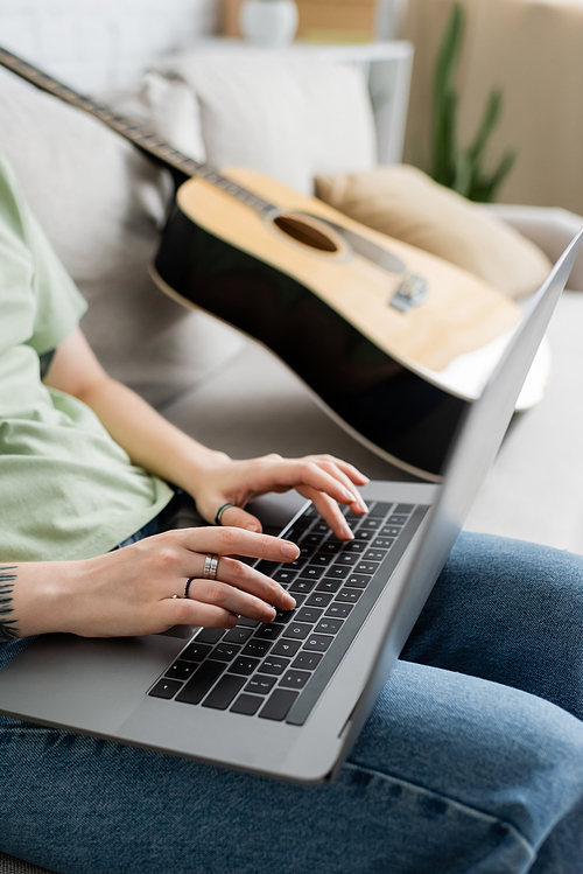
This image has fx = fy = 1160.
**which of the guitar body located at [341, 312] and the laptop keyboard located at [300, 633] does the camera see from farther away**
the guitar body

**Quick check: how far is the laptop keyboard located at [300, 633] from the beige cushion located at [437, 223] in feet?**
roughly 3 ft

